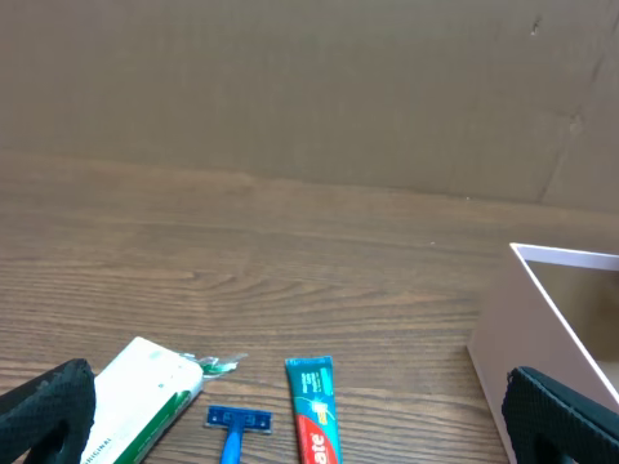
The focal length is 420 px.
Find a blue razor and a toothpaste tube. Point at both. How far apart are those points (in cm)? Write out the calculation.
Blue razor: at (237, 419), depth ≈ 26.0 cm
Toothpaste tube: at (308, 371), depth ≈ 29.9 cm
Difference in the image plane ≈ 4.8 cm
Depth difference = 29.9 − 26.0 = 3.9 cm
Distance = √(difference in the image plane² + depth difference²) = √(4.8² + 3.9²) = 6.2 cm
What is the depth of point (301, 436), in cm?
25.1
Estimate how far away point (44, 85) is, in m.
0.549
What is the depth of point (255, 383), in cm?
29.7
